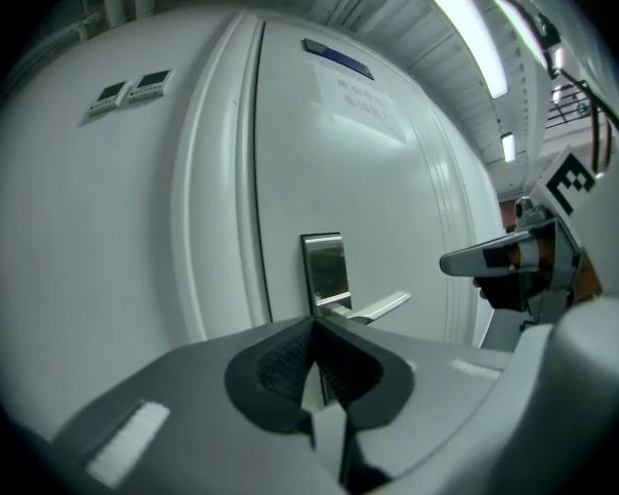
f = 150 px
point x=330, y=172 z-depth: 257 mm
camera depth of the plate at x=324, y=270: 230 mm
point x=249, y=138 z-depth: 206 mm
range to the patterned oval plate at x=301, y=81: Not found
